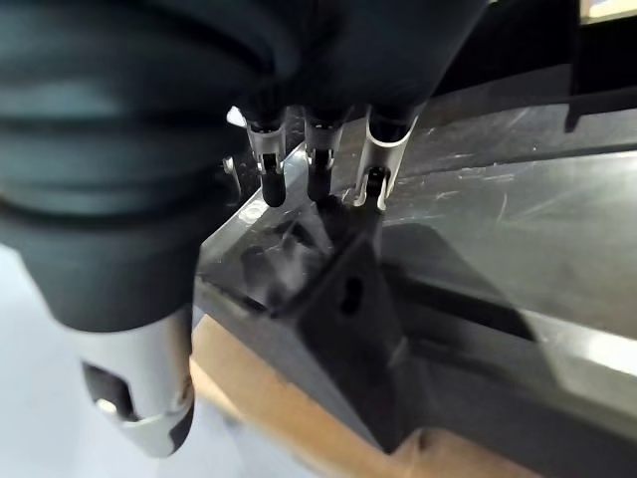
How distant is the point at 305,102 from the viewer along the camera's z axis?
0.258ft

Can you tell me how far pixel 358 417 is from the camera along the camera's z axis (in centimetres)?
10.2

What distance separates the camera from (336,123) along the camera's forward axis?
0.132m

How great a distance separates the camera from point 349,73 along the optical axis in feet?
0.227

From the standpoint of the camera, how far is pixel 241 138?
63 mm

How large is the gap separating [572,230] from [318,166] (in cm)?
11.0

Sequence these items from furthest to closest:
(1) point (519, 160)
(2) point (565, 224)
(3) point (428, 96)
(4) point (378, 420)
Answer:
(1) point (519, 160) → (2) point (565, 224) → (4) point (378, 420) → (3) point (428, 96)

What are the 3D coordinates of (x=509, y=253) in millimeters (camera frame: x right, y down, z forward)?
(89, 0, 136)

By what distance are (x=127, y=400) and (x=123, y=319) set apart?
0.094ft

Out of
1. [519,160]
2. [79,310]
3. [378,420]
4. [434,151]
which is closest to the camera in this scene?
[79,310]

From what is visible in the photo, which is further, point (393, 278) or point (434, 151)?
point (434, 151)

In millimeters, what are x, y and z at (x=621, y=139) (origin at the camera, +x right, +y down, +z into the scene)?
(137, -49, 133)

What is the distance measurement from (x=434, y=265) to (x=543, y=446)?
0.266 ft

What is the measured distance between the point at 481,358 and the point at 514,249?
0.175 ft

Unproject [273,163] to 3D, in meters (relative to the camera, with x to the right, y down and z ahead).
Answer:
(-0.015, -0.044, 0.151)

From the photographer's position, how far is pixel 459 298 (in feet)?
0.447

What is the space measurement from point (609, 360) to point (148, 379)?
135 mm

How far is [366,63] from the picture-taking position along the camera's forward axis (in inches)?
2.64

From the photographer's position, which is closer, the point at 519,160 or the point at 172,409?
the point at 172,409

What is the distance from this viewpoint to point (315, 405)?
0.458 ft

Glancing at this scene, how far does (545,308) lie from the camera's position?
0.118 metres

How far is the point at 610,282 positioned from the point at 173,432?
153mm

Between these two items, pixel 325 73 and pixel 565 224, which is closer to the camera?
pixel 325 73
